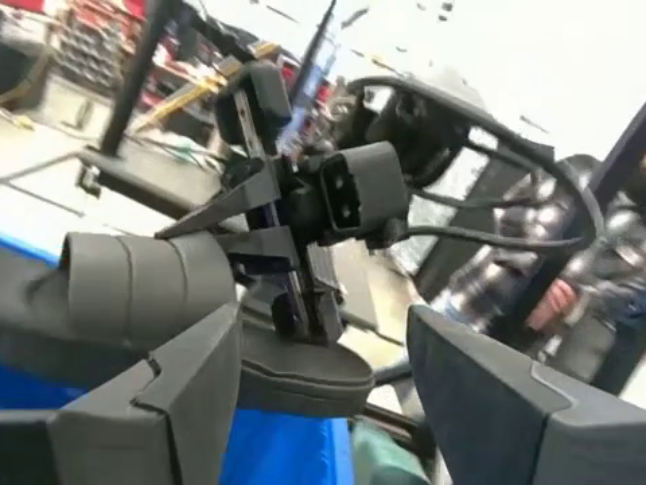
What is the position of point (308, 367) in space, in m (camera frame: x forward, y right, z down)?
(0.272, -0.009, 0.078)

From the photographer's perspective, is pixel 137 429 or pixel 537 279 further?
pixel 537 279

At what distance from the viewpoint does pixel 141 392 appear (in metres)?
0.060

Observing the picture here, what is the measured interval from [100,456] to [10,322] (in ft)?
0.626

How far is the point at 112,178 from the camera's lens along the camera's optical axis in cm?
92.2

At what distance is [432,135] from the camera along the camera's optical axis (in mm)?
309

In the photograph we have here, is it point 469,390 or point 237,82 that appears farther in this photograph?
point 237,82

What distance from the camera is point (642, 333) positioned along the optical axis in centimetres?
70.8

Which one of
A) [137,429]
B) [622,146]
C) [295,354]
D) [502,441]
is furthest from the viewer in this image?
[622,146]

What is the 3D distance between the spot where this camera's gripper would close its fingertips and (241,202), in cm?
17.5

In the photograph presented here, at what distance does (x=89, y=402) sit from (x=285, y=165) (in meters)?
0.244

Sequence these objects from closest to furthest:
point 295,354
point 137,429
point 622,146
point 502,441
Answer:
point 137,429
point 502,441
point 295,354
point 622,146

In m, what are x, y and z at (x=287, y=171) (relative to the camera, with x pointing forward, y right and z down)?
(0.290, -0.024, -0.047)

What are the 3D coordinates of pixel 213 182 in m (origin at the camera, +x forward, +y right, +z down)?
(1.133, -0.291, -0.158)

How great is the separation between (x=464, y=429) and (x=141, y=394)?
56 mm

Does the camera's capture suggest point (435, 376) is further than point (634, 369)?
No

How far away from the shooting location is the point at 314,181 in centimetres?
29.3

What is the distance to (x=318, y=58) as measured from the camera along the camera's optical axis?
100.7 cm

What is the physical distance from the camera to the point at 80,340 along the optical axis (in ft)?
0.647

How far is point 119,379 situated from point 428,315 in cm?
6.5

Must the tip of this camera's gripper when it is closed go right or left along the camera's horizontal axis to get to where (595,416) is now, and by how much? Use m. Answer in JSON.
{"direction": "right", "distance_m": 0.035}

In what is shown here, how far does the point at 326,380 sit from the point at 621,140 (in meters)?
0.524

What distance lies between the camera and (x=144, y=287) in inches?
8.63

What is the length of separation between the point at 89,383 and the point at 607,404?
8.31 inches

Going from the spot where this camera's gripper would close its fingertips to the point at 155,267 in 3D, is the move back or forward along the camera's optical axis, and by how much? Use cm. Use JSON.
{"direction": "forward", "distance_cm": 11.8}

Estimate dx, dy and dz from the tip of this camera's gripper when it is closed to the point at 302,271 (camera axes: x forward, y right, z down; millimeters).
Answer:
(189, -16, 0)

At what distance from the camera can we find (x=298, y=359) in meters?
0.278
